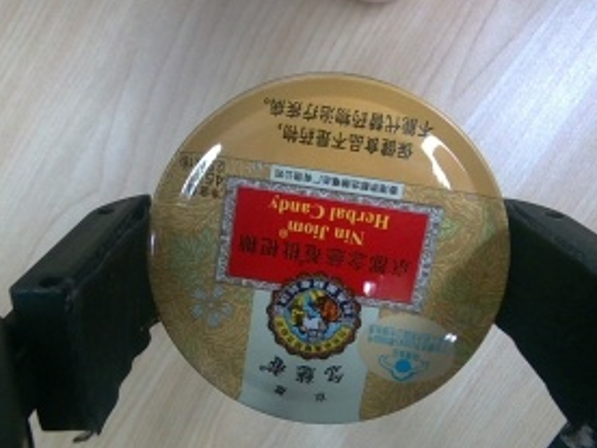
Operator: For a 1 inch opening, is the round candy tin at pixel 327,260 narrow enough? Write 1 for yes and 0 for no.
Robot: 0
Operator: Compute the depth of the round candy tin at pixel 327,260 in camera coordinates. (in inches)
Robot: Along the camera's viewing axis, the round candy tin at pixel 327,260 is 3.4 inches out.
